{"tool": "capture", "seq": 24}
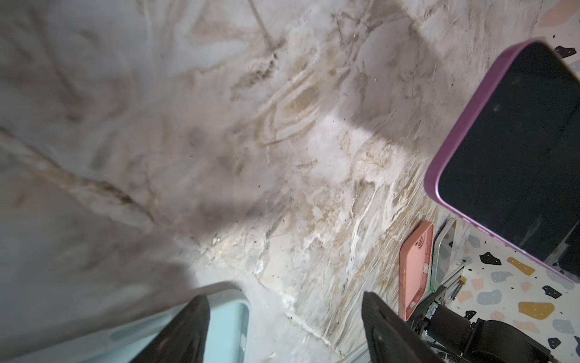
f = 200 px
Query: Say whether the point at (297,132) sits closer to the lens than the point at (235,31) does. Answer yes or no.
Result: no
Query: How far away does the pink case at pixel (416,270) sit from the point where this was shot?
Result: roughly 31 cm
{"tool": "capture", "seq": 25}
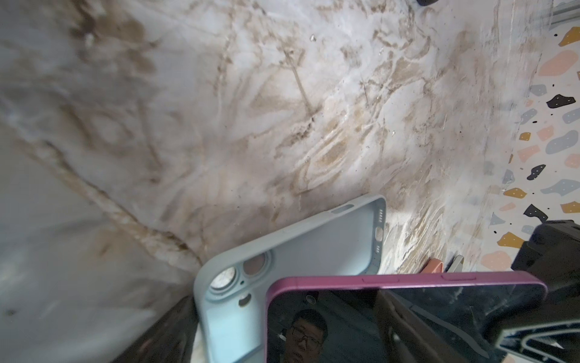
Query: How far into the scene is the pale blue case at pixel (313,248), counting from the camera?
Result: roughly 14 cm
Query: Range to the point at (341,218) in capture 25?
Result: roughly 15 cm
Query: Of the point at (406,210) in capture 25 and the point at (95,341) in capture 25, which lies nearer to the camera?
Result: the point at (95,341) in capture 25
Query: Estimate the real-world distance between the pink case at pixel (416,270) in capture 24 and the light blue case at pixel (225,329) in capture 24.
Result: roughly 30 cm
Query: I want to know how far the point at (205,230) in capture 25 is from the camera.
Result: roughly 9 cm
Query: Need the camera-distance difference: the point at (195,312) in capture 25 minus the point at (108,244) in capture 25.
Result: roughly 2 cm
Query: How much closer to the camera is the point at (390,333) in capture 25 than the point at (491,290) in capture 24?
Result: 49 cm
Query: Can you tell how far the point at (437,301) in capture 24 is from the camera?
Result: roughly 42 cm
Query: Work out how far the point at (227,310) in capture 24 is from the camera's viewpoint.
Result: roughly 12 cm
